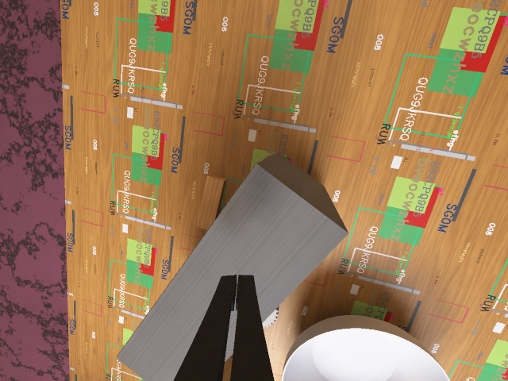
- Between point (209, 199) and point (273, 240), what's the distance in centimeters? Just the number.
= 16
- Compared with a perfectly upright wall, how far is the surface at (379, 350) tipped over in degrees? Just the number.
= 90
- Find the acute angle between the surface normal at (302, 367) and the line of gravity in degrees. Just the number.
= 35
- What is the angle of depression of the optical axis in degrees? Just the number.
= 74
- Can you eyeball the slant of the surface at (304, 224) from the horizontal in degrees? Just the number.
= 0
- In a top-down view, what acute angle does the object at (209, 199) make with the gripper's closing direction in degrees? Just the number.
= 73
